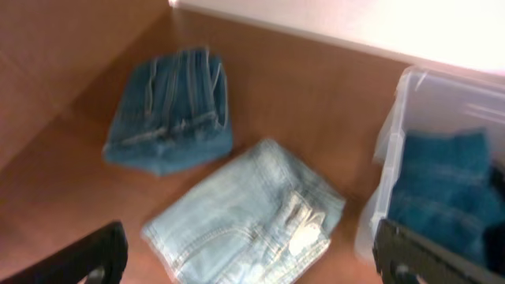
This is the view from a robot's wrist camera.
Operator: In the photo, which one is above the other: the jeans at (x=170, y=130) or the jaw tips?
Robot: The jeans at (x=170, y=130)
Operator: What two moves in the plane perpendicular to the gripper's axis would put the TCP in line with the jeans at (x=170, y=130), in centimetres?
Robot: Left by 13.4 cm, down by 9.5 cm
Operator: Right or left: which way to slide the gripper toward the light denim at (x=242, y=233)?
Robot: Left
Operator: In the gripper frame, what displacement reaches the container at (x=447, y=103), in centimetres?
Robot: Right by 29.9 cm, down by 4.6 cm, forward by 30.6 cm
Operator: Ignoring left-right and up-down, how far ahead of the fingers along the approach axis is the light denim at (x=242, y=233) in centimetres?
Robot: 19.4 cm
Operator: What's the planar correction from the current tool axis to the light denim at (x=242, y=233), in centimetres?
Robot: Left by 1.4 cm, down by 19.8 cm
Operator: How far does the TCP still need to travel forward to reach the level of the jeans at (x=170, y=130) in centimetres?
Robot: 31.4 cm
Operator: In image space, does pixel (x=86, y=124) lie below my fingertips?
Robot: No
